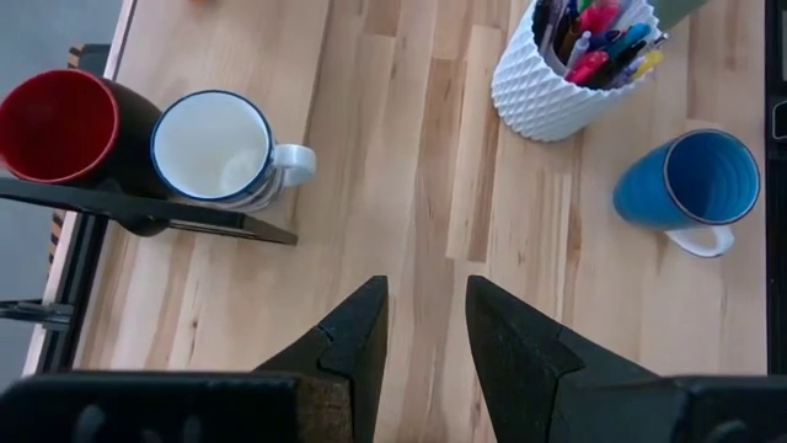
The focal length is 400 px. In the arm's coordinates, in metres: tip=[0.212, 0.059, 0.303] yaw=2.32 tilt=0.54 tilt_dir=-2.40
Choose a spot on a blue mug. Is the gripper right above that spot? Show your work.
Blue mug: at (686, 190)
Spot straight below the gripper: (405, 299)
Error right in the image ≈ 0.295 m
Error up in the image ≈ 0.111 m
Image right, in the arm's axes = (cos(yaw), sin(yaw)) = (cos(2.32), sin(2.32)) = (-0.681, 0.732)
Image up, in the arm's axes = (-sin(yaw), cos(yaw)) = (-0.732, -0.681)
Move = error right × image right + error up × image up = 0.295 × (-0.681, 0.732) + 0.111 × (-0.732, -0.681) = (-0.282, 0.140) m
Goal = tip + move = (0.212, 0.059) + (-0.282, 0.140) = (-0.070, 0.199) m
Length of the move = √((-0.282)² + 0.140²) = 0.315 m
Lined up (within 0.02 m)? 0.315 ≥ 0.02, so no
